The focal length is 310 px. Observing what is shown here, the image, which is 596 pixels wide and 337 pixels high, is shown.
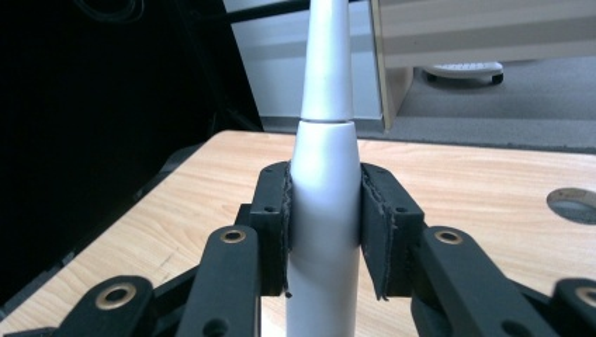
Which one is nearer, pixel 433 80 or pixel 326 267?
pixel 326 267

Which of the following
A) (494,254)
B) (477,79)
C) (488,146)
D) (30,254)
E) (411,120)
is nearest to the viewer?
(494,254)

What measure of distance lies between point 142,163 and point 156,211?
0.798 meters

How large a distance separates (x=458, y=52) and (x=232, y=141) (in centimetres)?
102.6

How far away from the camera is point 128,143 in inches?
43.18

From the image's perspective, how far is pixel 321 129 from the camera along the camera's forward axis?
0.089 meters

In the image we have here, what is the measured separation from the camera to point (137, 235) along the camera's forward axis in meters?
0.423

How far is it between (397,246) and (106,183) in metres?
1.184

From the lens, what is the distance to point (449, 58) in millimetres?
1186

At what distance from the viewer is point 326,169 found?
0.294 ft

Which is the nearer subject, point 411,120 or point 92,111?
point 92,111

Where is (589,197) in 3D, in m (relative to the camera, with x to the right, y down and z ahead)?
(0.285, 0.027, 0.295)

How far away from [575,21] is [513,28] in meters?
0.156

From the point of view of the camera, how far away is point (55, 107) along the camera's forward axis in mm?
891

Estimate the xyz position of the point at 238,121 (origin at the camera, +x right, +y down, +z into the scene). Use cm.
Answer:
(-27.5, -22.5, 143.6)

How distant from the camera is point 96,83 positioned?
980 millimetres

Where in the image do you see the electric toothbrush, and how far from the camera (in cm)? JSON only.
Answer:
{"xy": [324, 204], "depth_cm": 9.0}

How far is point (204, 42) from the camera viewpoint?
1248 mm
